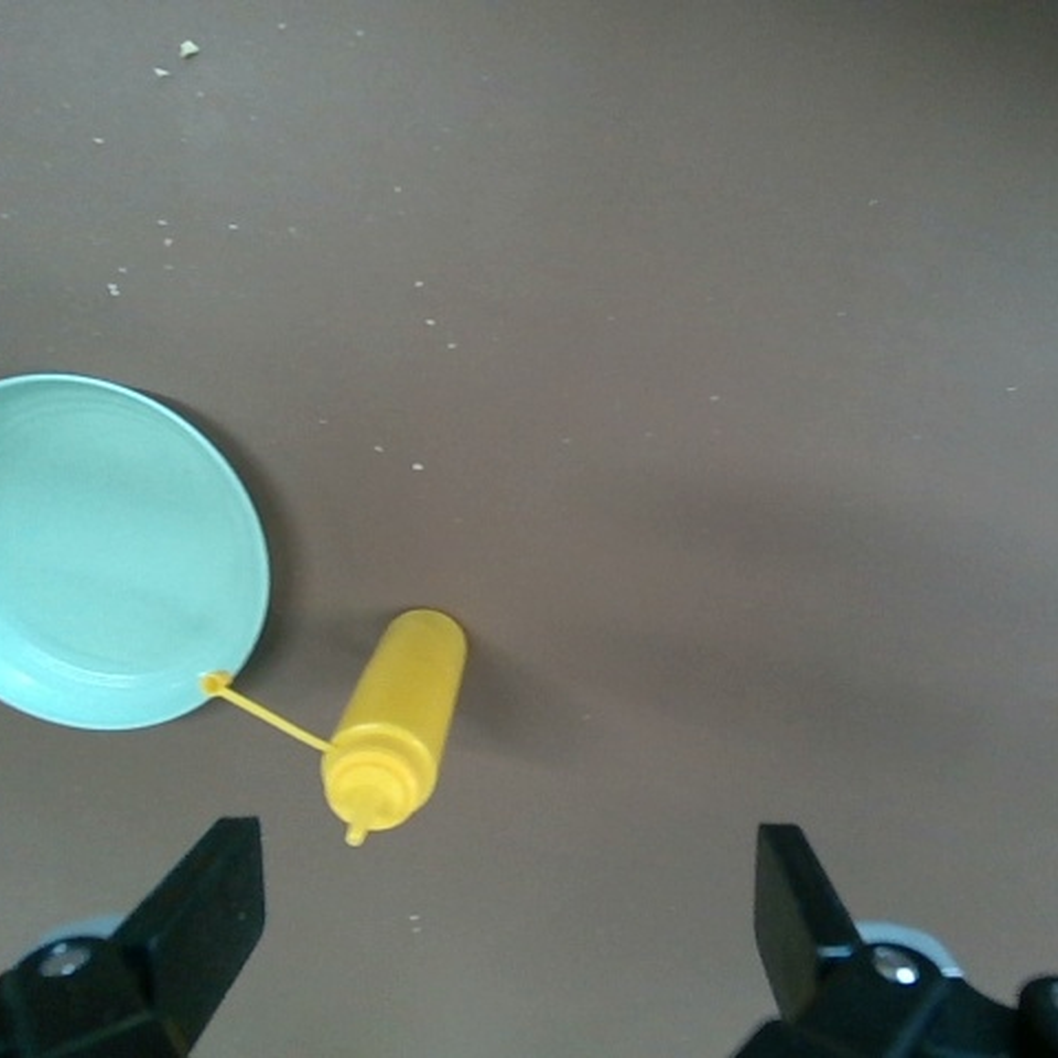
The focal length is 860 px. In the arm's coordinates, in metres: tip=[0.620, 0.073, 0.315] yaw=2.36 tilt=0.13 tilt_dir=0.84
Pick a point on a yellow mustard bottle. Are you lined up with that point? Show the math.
Yellow mustard bottle: pixel (380, 765)
Spot straight below the gripper: (544, 501)
Error right in the image ≈ -0.066 m
Error up in the image ≈ -0.080 m
Image right, in the arm's axes = (cos(yaw), sin(yaw)) = (cos(2.36), sin(2.36)) = (-0.710, 0.704)
Image up, in the arm's axes = (-sin(yaw), cos(yaw)) = (-0.704, -0.710)
Move = error right · image right + error up · image up = -0.066 · (-0.710, 0.704) + (-0.080) · (-0.704, -0.710) = (0.103, 0.010) m
New position = tip + move = (0.620, 0.073) + (0.103, 0.010) = (0.723, 0.083) m
Length of the move = √(0.103² + 0.010²) = 0.103 m
Lined up (within 0.02 m)? 0.103 ≥ 0.02, so no
